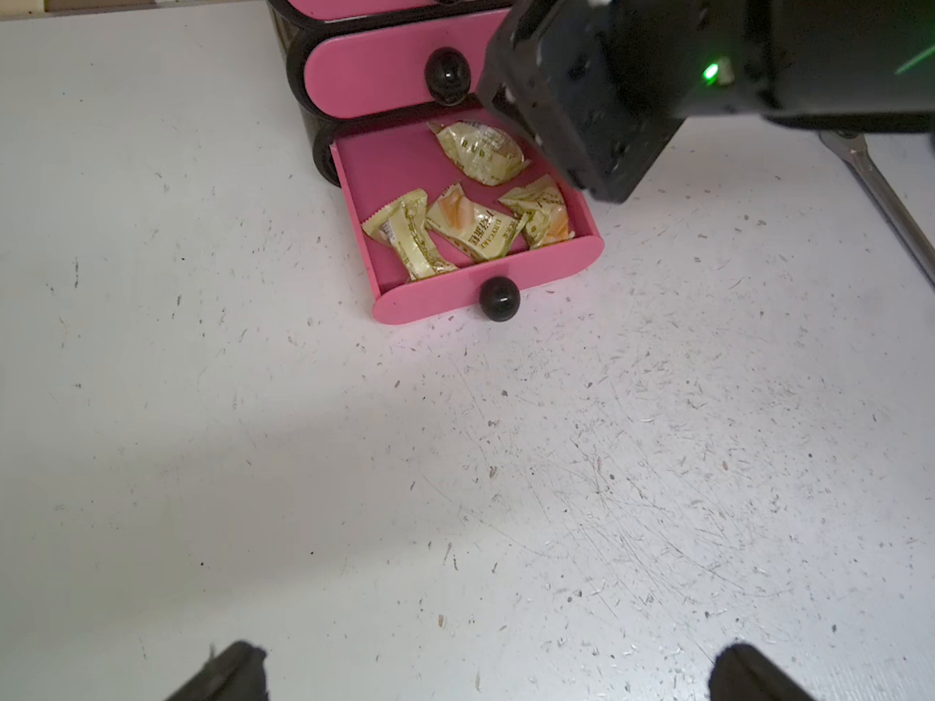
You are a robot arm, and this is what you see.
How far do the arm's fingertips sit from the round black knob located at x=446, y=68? About 32.2cm.
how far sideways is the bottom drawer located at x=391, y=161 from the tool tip Left 8.5cm.
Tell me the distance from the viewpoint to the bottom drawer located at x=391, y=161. About 38.5cm.
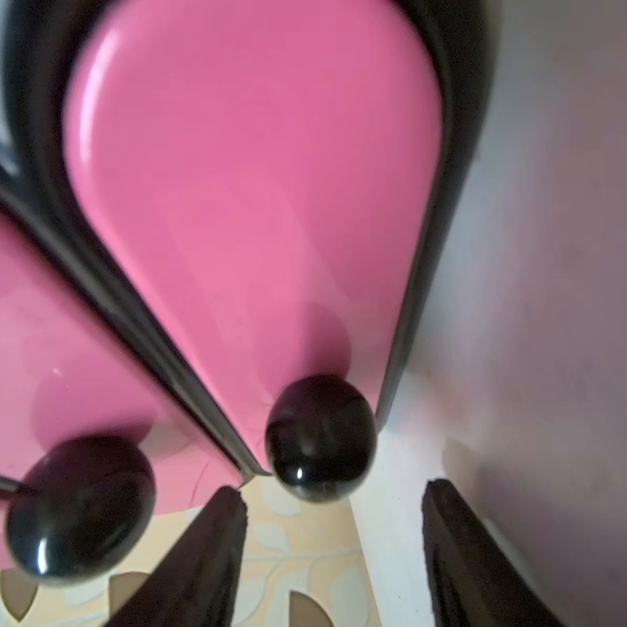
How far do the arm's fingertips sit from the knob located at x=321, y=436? About 2.6cm.
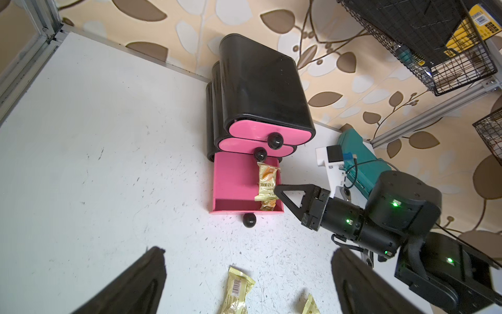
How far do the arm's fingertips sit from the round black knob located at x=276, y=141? About 25.0cm.
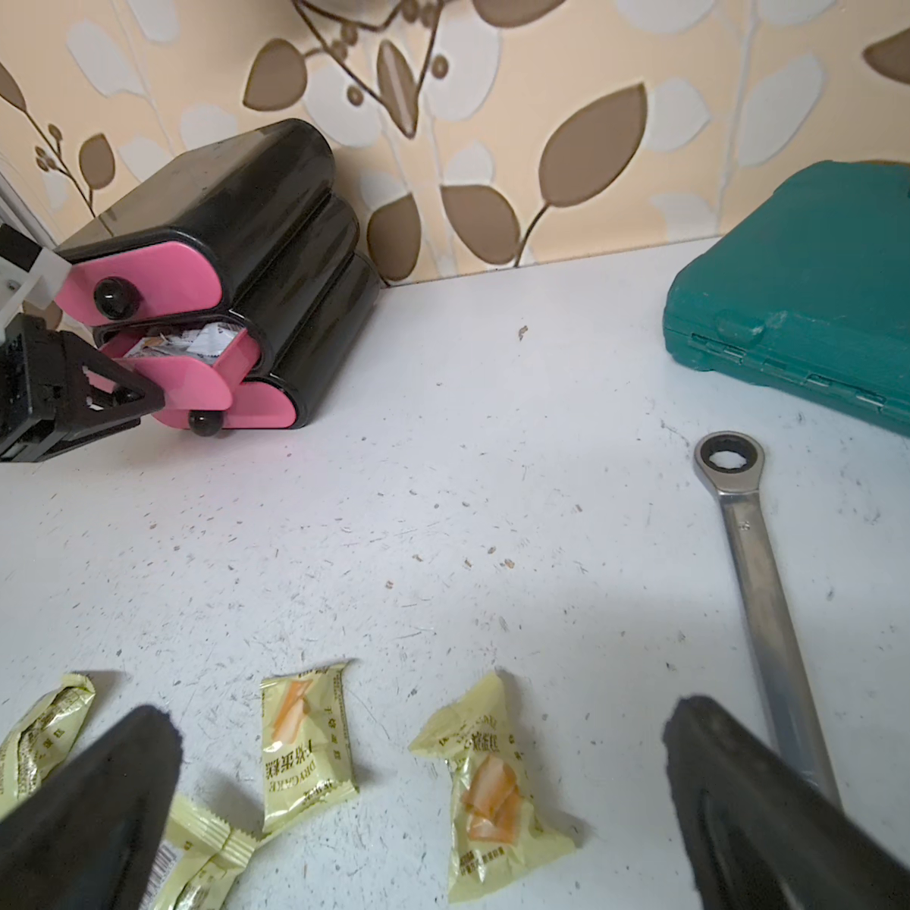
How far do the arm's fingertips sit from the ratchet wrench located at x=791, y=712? About 21.4cm.
